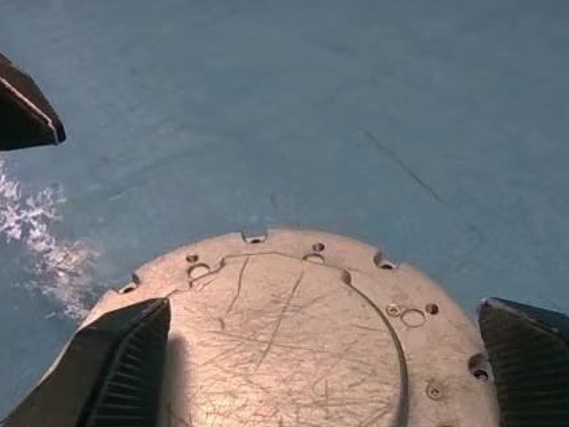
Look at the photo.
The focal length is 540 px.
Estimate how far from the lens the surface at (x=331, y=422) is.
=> 8.7 centimeters
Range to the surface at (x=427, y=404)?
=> 9.4 centimeters
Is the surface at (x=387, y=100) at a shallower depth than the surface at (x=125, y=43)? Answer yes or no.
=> yes
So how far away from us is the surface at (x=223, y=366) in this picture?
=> 9.7 centimeters
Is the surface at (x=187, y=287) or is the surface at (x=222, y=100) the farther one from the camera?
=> the surface at (x=222, y=100)
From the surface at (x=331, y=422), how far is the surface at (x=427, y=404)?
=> 1.9 centimeters
